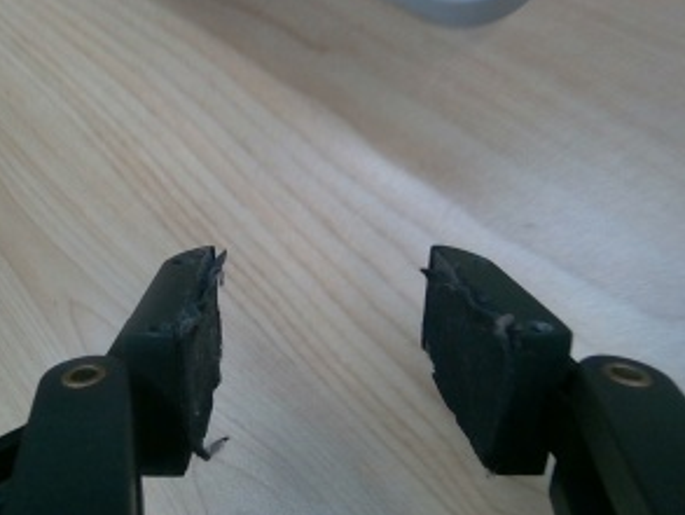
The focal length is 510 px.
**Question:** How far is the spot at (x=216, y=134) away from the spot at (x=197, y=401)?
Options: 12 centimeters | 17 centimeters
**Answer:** 12 centimeters

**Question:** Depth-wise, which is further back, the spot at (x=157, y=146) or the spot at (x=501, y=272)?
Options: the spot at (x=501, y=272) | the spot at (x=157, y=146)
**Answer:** the spot at (x=157, y=146)

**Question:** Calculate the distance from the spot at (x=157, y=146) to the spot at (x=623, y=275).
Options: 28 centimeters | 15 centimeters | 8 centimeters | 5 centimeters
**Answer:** 15 centimeters

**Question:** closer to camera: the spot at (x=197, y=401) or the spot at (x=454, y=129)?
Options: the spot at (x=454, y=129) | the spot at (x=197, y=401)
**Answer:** the spot at (x=197, y=401)

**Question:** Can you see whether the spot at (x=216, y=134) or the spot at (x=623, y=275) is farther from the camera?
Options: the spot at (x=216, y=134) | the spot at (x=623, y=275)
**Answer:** the spot at (x=216, y=134)

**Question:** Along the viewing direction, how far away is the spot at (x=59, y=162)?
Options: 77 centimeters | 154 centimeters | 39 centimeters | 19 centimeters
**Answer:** 19 centimeters

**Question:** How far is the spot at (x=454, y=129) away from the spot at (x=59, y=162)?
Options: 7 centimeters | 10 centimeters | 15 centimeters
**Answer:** 15 centimeters

